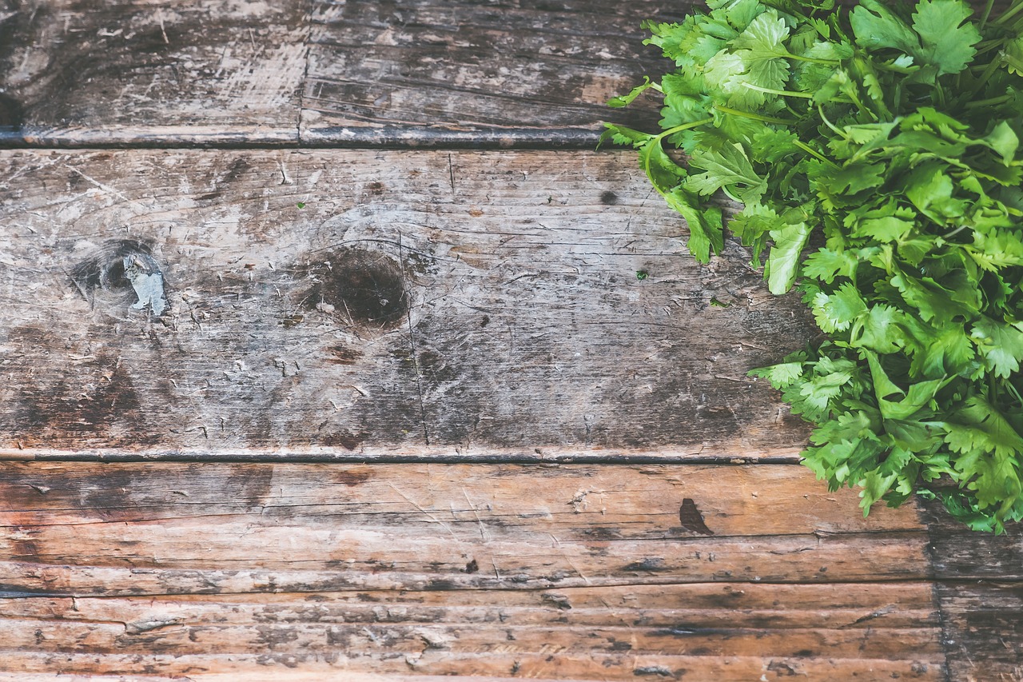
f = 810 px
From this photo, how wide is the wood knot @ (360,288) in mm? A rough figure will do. 28 mm
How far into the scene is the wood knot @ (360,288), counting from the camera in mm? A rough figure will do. 314 mm
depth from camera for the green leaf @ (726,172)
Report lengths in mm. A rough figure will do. 284 mm
